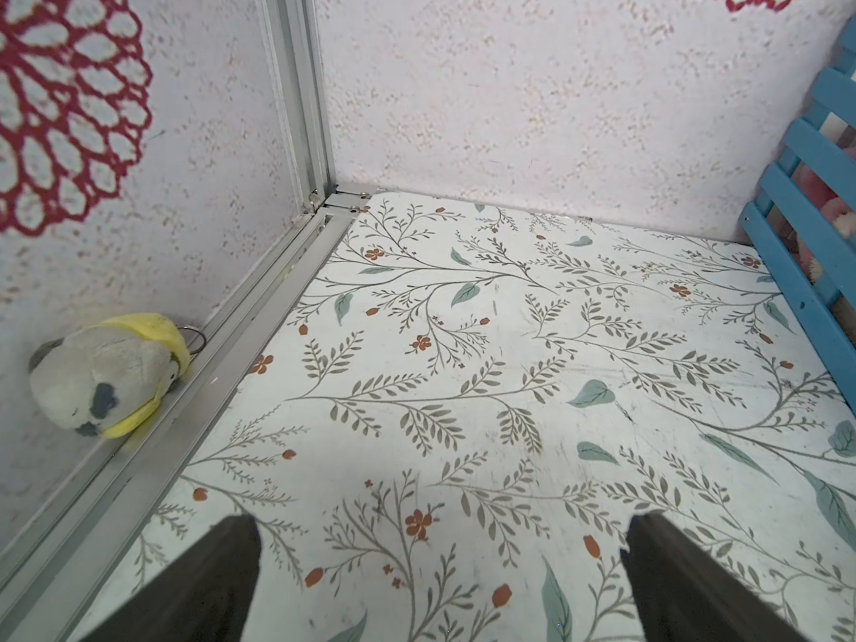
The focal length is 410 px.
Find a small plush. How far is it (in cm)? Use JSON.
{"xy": [102, 375], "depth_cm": 22.5}
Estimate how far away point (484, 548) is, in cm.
19.2
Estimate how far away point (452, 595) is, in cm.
17.8
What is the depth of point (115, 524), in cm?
20.0
